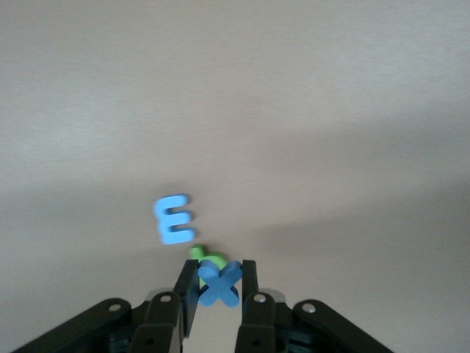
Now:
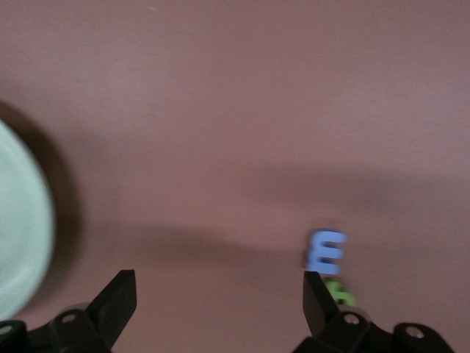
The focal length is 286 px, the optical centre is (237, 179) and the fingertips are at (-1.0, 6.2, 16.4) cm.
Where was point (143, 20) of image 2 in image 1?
out of view
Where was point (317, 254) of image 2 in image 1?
[166, 224]
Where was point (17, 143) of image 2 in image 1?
out of view
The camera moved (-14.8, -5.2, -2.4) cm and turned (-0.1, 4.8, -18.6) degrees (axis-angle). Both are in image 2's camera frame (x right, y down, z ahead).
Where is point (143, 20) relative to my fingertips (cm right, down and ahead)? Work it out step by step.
In image 1: out of view, so can't triangulate
Depth ≈ 21.0 cm
Right of the camera ≈ -7.0 cm
Down from the camera ≈ -11.8 cm
From the fingertips = (right, down, depth) - fingertips = (-7.0, -11.8, 21.0) - (-1.0, 6.2, 16.4) = (-6.0, -18.0, 4.6) cm
If I closed now, would that point be between the fingertips? no
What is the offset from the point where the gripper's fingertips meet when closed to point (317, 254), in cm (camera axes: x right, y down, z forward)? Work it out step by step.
In image 1: (166, 224)
Lens distortion: small
Corrected for the turn = (166, 224) rotated by (0.1, -4.8, 18.6) degrees = (129, 195)
Parallax in x = 129 - 317 = -188 px
Pixels from centre = 129 - 237 = -108 px
Depth = (focal length × move right - pixels from centre × move ahead) / parallax = (286 × (-14.8) - (-108) × (-2.4)) / (-188) = (-4232.8 - 259.2) / (-188) = -4492 / (-188) = 23.9 cm
Right of the camera = (x - centre x) × depth / focal length = (317 - 237) × 23.9 / 286 = 6.7 cm
Down from the camera = (y - centre y) × depth / focal length = (254 - 179) × 23.9 / 286 = 6.3 cm
From the fingertips = (right, down, depth) - fingertips = (6.7, 6.3, 23.9) - (-1.0, 6.2, 16.4) = (7.7, 0.1, 7.5) cm
If I closed now, would that point be between the fingertips? no
